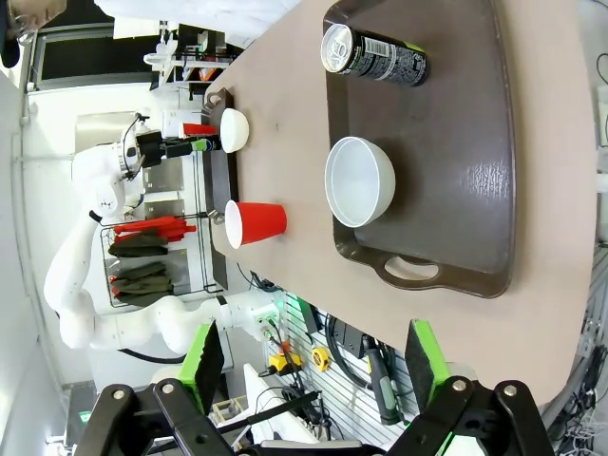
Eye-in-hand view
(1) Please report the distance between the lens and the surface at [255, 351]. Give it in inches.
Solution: 132.0 in
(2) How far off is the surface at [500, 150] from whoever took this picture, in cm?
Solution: 29.4 cm
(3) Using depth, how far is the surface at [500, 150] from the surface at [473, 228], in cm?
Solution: 8.8 cm
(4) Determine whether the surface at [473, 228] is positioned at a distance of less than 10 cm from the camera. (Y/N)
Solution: N
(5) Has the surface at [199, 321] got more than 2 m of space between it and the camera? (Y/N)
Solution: N
